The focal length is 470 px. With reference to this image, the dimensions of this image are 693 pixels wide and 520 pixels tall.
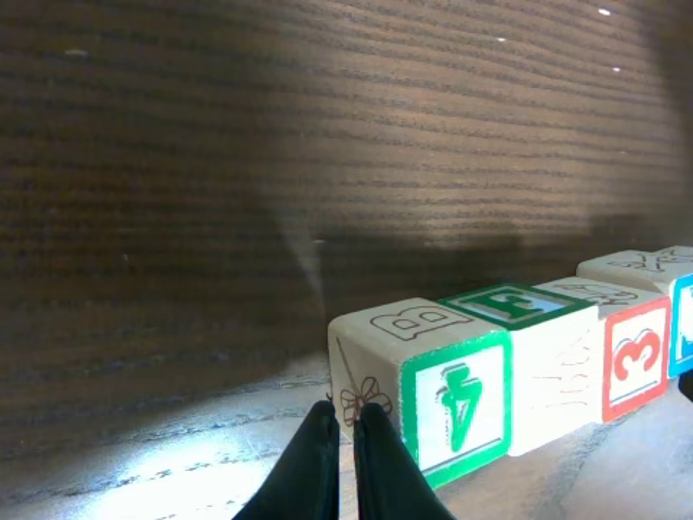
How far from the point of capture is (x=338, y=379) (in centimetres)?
11.1

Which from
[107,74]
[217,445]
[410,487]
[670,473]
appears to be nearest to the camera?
[410,487]

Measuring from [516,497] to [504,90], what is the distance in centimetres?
13.3

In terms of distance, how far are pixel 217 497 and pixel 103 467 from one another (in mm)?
27

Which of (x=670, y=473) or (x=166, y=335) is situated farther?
(x=670, y=473)

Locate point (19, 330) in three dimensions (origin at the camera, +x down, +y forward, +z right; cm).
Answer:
(1.3, 8.5, -6.0)

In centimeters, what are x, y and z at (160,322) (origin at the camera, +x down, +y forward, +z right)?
(1.3, 9.6, -3.8)

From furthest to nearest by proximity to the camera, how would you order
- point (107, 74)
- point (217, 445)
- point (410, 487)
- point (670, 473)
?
point (670, 473) → point (217, 445) → point (107, 74) → point (410, 487)

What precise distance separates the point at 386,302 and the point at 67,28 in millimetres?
89

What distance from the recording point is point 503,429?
0.098 metres

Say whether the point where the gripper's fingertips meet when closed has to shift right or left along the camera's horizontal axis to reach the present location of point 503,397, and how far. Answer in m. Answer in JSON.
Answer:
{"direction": "right", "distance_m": 0.033}

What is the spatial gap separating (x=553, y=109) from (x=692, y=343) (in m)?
0.078

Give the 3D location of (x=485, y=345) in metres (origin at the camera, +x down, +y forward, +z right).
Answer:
(0.017, 0.093, 0.028)

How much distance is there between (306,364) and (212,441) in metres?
0.027

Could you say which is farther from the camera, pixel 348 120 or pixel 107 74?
pixel 348 120

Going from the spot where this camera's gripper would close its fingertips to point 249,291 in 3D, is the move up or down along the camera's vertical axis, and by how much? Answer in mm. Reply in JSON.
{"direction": "up", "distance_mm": 27}

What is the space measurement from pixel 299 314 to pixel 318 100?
4.9 centimetres

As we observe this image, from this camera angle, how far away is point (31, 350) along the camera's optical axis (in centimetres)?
8.6

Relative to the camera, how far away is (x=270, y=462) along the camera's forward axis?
113 millimetres

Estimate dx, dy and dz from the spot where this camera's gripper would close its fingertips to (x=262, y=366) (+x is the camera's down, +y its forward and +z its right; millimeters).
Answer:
(-10, 13, -19)

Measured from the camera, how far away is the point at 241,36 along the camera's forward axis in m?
0.096

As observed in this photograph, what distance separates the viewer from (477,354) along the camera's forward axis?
0.092 m

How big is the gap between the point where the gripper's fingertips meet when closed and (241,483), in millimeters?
34

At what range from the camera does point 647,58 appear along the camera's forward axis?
0.522 ft

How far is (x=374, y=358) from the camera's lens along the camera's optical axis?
9.4 centimetres

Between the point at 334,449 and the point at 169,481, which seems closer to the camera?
the point at 334,449

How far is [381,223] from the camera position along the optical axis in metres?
0.118
